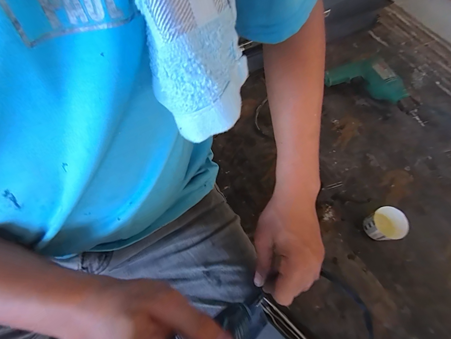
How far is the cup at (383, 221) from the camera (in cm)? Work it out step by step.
Edges: (362, 224), (409, 223)
True size ≈ 9.0 cm
Apparent size = √((409 - 362)² + (224 - 223)²) = 47 px
Focal length ≈ 230 px
Distance from the camera = focal length × true size / apparent size = 230 × 9.0 / 47 = 44.0 cm
